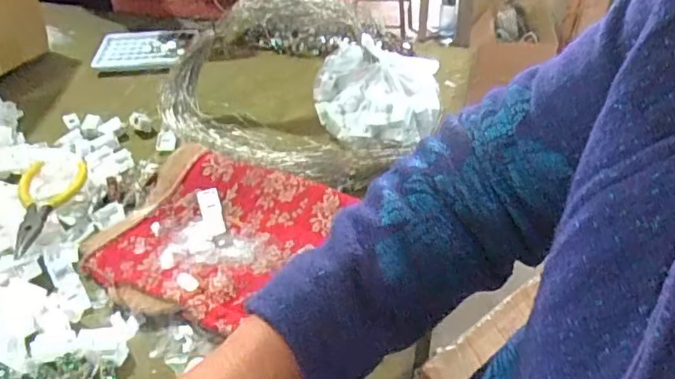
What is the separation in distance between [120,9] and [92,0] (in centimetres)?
23.9

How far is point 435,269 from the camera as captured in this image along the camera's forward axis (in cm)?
31.0

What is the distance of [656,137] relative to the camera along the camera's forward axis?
0.202 m

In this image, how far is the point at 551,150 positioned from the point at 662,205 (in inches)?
3.69

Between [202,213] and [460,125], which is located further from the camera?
[202,213]

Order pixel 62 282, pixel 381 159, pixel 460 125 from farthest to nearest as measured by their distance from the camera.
1. pixel 381 159
2. pixel 62 282
3. pixel 460 125

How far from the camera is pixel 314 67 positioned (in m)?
0.772

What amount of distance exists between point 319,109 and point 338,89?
32mm

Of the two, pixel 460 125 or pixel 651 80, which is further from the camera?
pixel 460 125

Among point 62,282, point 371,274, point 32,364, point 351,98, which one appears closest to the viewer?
point 371,274

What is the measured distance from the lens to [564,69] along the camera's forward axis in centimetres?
28.2

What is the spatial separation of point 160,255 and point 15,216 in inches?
5.46

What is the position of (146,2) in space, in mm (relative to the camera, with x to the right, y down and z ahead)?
(-311, -310, 926)

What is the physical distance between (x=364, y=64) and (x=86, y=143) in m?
0.312

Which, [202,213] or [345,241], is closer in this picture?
[345,241]

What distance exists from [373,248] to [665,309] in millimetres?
159

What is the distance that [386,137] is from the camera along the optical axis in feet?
1.877

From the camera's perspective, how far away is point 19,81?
0.811m

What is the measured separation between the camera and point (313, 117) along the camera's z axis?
66.6 cm

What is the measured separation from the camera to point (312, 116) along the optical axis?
2.190 feet

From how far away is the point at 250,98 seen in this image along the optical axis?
0.706 meters

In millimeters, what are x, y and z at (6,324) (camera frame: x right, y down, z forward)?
(-236, 96, 427)

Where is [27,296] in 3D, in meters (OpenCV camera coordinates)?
(-0.230, 0.080, 0.443)
